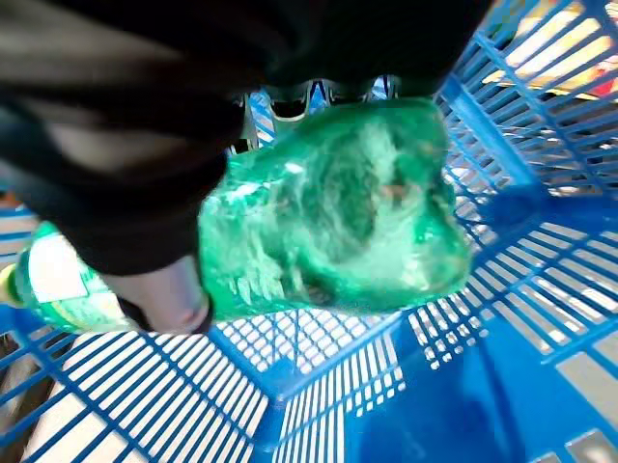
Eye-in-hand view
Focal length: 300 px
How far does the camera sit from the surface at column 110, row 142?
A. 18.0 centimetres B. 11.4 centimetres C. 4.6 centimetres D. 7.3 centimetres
C.
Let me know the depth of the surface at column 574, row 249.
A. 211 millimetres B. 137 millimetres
A.
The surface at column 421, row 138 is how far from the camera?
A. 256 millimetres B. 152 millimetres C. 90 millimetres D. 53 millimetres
C.
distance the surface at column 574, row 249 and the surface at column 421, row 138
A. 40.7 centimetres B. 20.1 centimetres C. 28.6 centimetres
B.
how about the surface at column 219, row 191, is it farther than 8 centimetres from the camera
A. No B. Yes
B.
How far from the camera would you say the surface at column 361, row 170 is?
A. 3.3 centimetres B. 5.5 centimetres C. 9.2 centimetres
C.
